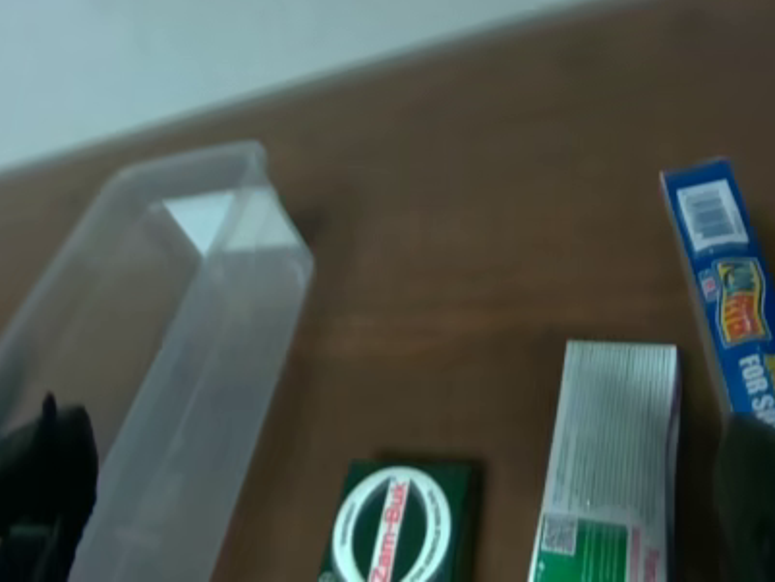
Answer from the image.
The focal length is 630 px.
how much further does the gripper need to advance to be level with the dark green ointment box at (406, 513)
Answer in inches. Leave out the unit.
5.0
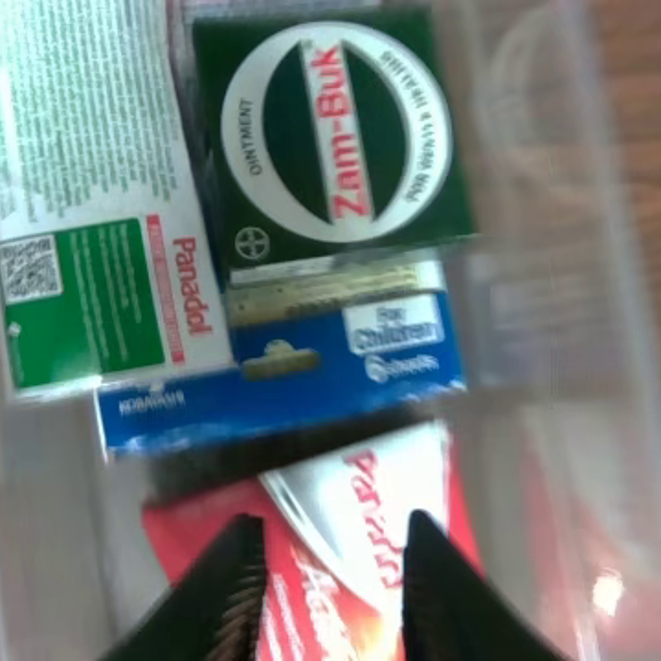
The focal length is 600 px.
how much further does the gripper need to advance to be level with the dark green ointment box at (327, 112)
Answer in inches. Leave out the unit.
3.0
